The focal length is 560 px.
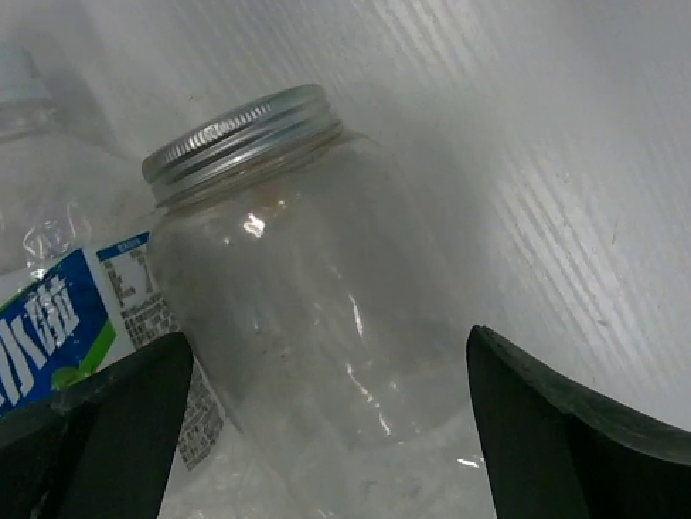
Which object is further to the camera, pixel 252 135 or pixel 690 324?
pixel 690 324

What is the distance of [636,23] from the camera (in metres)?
0.161

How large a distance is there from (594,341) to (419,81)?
0.103 m

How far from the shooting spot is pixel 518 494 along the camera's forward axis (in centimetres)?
10.3

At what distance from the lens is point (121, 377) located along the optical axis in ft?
0.347

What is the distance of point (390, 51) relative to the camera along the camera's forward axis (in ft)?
0.564

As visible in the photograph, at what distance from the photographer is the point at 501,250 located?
0.183m

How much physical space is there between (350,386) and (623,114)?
115mm

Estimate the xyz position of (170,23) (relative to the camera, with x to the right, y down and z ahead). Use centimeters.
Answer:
(-5.6, -7.5, 17.8)

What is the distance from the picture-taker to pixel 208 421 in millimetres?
163

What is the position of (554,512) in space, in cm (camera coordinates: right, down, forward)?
(3.2, 3.9, 8.5)

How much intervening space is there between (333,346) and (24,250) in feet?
0.263

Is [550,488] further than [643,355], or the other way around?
[643,355]

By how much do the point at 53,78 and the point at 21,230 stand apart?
0.075 m

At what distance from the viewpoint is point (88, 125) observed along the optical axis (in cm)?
19.1

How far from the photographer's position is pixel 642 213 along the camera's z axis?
17.4cm

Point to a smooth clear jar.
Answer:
(303, 264)
